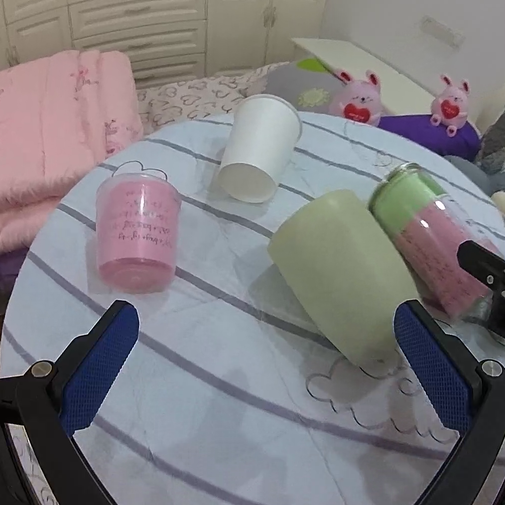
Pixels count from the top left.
If a robot mixed up left and right and fetched what it thought was the left one of the pale green cup seen at column 341, row 275 and the white paper cup seen at column 258, row 147 in this image, which would it bring, the white paper cup seen at column 258, row 147 or the pale green cup seen at column 341, row 275? Answer: the pale green cup
Once the picture is given a quarter turn to the left, is the pale green cup seen at column 341, row 275 positioned lower or higher than the white paper cup seen at column 258, row 147? Answer: higher
To reach the small pink cup seen at column 135, row 229 from the image centre, should the gripper move away from or towards the image's left edge? Answer: towards
Moving at the same steady speed straight from the camera, which could the gripper reach last, the pale green cup seen at column 341, row 275 or the white paper cup seen at column 258, row 147? Answer: the white paper cup
In a depth image where larger numbers mean farther from the camera, which would have the smaller value, the white paper cup seen at column 258, row 147 or the pale green cup seen at column 341, row 275? Answer: the pale green cup
Which side should I shove the small pink cup seen at column 135, row 229 from, right or left, so it slides out of the frame across the more distant side edge? Answer: left
